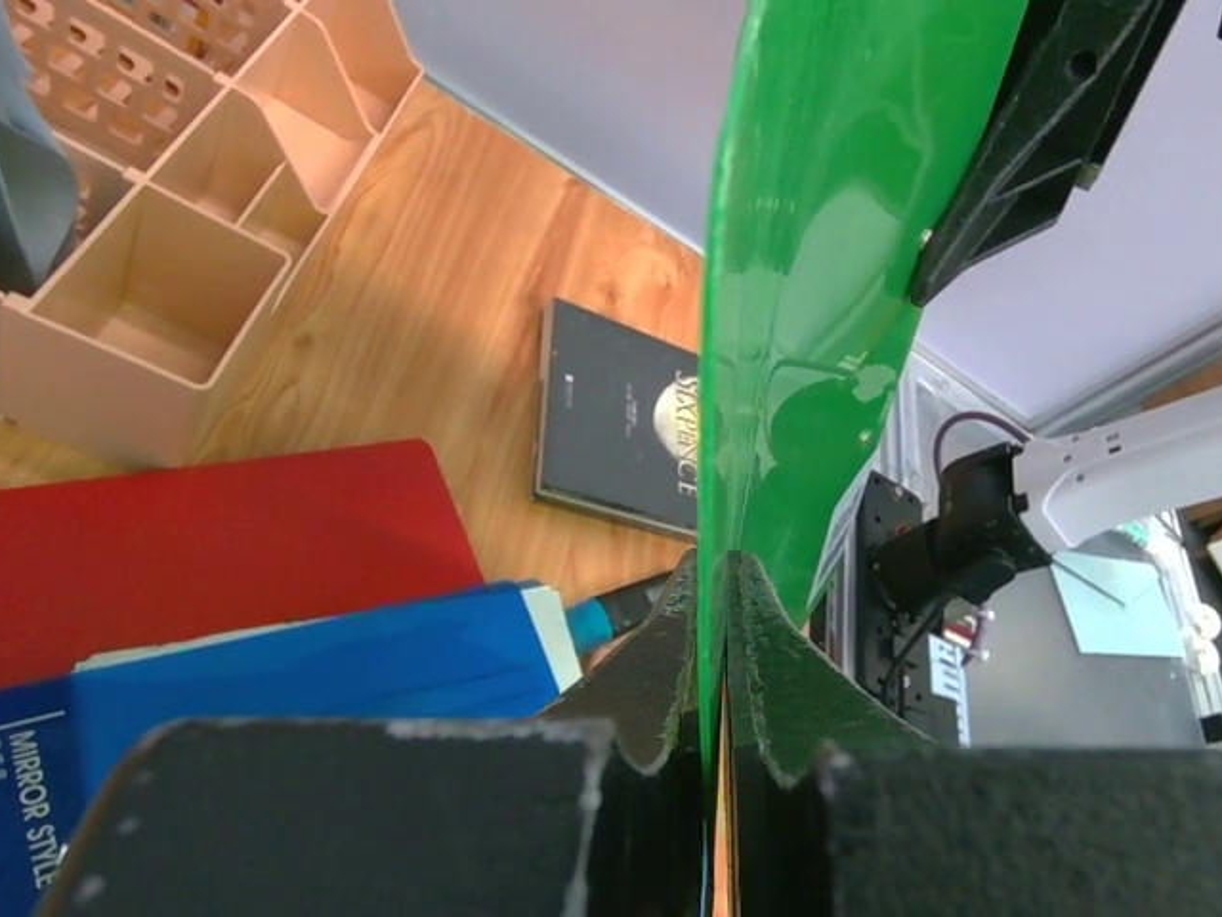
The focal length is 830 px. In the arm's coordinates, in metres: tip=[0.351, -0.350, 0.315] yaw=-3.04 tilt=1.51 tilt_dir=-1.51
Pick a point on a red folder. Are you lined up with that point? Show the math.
Red folder: at (62, 572)
Where the gripper would land if lowered vertically: (354, 826)
Offset right in the picture ≈ -0.133 m
Offset up in the picture ≈ 0.078 m
Picture right, in the arm's axes = (cos(yaw), sin(yaw)) = (cos(-3.04), sin(-3.04)) = (-0.995, -0.101)
Picture up, in the arm's axes = (-sin(yaw), cos(yaw)) = (0.101, -0.995)
Move = offset right · picture right + offset up · picture up = -0.133 · (-0.995, -0.101) + 0.078 · (0.101, -0.995) = (0.140, -0.064) m
Target = tip + move = (0.351, -0.350) + (0.140, -0.064) = (0.491, -0.414) m
Length of the move = √(0.140² + (-0.064)²) = 0.154 m
Lined up (within 0.02 m)? 0.154 ≥ 0.02, so no
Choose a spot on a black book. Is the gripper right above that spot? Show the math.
Black book: at (619, 440)
Where the gripper would land if lowered vertically: (354, 826)
Offset right in the picture ≈ 0.107 m
Offset up in the picture ≈ 0.250 m
Picture right, in the arm's axes = (cos(yaw), sin(yaw)) = (cos(-3.04), sin(-3.04)) = (-0.995, -0.101)
Picture up, in the arm's axes = (-sin(yaw), cos(yaw)) = (0.101, -0.995)
Move = offset right · picture right + offset up · picture up = 0.107 · (-0.995, -0.101) + 0.250 · (0.101, -0.995) = (-0.081, -0.260) m
Target = tip + move = (0.351, -0.350) + (-0.081, -0.260) = (0.270, -0.610) m
Length of the move = √((-0.081)² + (-0.260)²) = 0.272 m
Lined up (within 0.02 m)? 0.272 ≥ 0.02, so no
